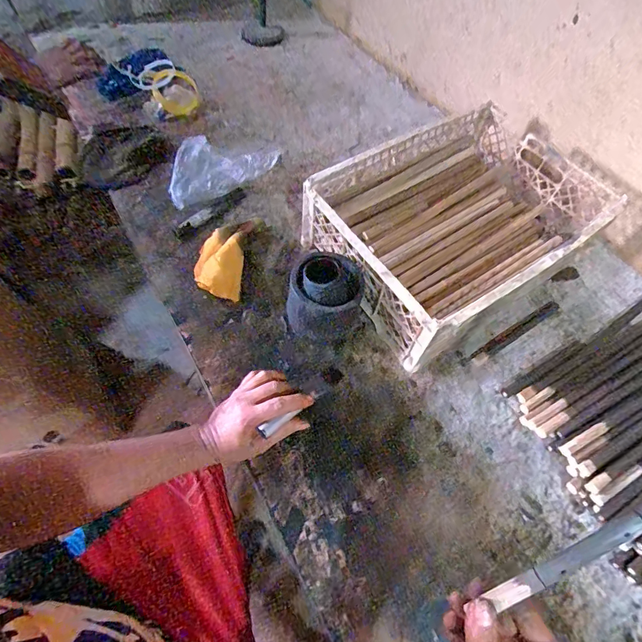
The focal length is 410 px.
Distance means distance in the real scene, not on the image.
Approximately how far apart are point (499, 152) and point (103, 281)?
732 millimetres

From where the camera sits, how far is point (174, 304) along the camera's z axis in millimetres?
635

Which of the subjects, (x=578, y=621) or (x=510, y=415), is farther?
(x=510, y=415)

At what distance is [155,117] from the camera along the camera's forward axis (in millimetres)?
842

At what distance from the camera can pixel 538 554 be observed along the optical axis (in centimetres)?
48.7

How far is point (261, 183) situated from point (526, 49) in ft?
1.800

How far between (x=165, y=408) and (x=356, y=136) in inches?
27.29

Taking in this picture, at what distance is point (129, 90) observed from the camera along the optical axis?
2.851ft

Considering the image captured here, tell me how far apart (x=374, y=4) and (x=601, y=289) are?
35.93 inches

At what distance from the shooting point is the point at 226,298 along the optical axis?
24.86 inches

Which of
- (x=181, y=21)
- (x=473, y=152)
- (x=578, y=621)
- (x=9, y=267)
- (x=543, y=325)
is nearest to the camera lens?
(x=578, y=621)

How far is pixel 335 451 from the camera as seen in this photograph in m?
0.541

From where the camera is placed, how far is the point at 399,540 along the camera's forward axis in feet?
1.614

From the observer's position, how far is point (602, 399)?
567 mm

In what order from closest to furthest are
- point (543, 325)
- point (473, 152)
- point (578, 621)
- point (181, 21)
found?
1. point (578, 621)
2. point (543, 325)
3. point (473, 152)
4. point (181, 21)

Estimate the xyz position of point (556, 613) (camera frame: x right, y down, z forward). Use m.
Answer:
(0.268, 0.332, 0.460)

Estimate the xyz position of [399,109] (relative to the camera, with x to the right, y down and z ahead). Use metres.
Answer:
(0.192, -0.515, 0.988)

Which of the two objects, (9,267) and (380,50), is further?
(380,50)

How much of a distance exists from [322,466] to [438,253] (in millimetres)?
365

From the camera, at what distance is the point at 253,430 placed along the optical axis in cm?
47.9

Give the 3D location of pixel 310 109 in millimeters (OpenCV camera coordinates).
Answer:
(-25, -482, 926)

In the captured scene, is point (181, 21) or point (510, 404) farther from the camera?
point (181, 21)

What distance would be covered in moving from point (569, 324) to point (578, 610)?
1.282 ft
